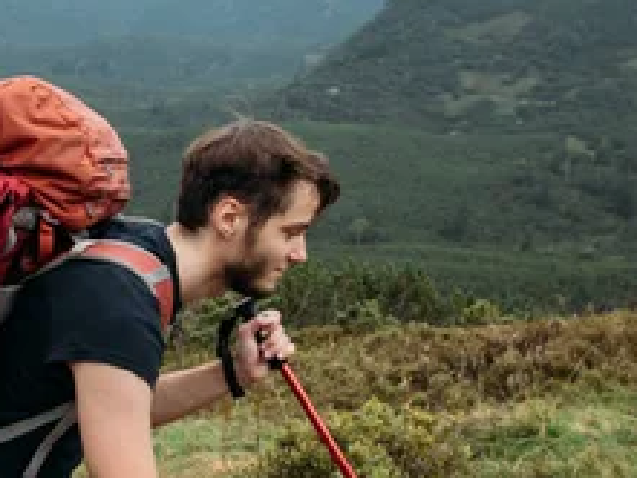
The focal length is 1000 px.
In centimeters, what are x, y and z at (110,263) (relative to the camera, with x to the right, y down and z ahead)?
(-45, 5, 215)

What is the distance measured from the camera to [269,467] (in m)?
6.19

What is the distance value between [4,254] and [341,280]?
32.4 m

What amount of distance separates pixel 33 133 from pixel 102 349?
51 cm

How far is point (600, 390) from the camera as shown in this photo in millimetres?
9039

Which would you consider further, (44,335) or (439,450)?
(439,450)

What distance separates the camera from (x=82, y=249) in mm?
2194

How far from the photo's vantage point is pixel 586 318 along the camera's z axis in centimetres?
1173

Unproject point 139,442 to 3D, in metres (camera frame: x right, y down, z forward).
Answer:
(-0.36, 0.41, 2.00)

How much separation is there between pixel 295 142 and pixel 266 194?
0.17 metres

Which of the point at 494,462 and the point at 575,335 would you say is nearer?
the point at 494,462

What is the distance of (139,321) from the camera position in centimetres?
206

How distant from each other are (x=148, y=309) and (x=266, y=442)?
663 centimetres

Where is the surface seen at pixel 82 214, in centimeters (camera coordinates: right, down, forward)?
(-52, -5, 215)

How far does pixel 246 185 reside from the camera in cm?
234

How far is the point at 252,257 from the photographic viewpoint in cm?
238

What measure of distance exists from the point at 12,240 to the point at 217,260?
506mm

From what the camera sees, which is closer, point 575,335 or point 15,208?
point 15,208

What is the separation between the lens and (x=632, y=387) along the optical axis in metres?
9.07

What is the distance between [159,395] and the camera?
290 cm

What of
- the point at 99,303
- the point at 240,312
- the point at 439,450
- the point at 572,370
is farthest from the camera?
the point at 572,370

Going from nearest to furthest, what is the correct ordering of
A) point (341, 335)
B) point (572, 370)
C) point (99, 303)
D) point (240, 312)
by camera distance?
point (99, 303) → point (240, 312) → point (572, 370) → point (341, 335)

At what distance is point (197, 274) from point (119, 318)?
1.13 ft
